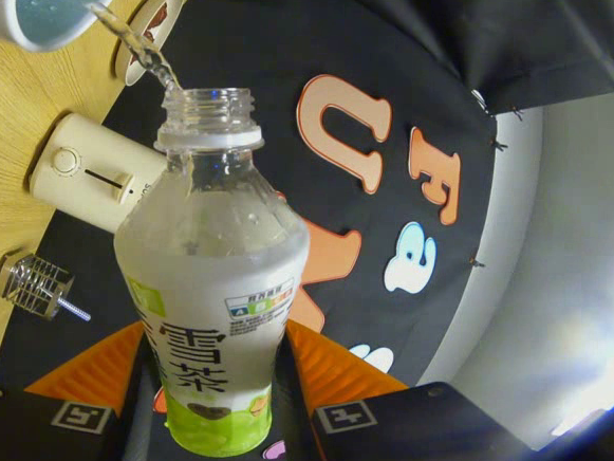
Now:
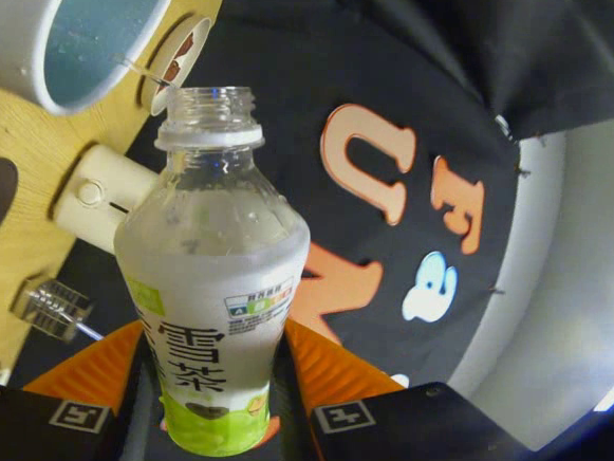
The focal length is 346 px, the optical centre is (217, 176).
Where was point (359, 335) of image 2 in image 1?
[343, 306]
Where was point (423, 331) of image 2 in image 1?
[405, 303]
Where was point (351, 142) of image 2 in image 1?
[326, 111]
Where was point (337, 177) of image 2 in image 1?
[314, 145]
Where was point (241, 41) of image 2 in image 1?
[216, 16]
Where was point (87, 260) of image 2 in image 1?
[64, 230]
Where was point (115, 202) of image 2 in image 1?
[91, 169]
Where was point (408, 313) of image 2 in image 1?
[390, 284]
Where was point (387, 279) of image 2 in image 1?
[366, 248]
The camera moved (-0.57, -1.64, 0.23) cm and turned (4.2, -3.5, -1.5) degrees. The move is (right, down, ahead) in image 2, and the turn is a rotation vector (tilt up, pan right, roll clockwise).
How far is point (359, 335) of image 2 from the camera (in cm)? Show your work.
In image 1: (343, 306)
Lens distortion: too large to triangulate
Depth ≈ 68.9 cm
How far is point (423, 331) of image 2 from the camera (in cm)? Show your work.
In image 1: (405, 303)
Lens distortion: too large to triangulate
Depth ≈ 75.0 cm
